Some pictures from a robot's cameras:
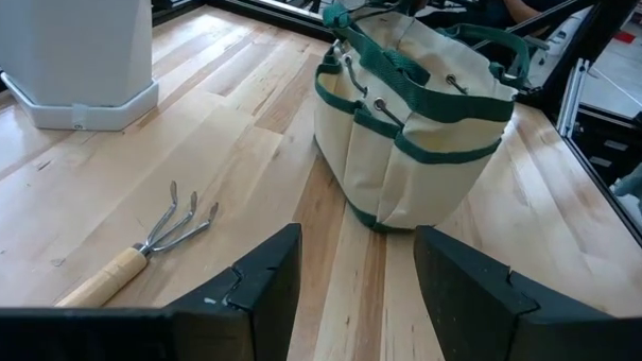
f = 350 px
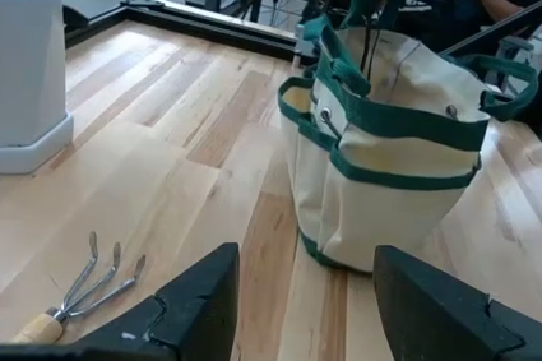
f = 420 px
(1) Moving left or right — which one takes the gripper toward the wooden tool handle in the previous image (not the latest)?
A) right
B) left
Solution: B
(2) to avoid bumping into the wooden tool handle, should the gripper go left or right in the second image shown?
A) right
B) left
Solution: A
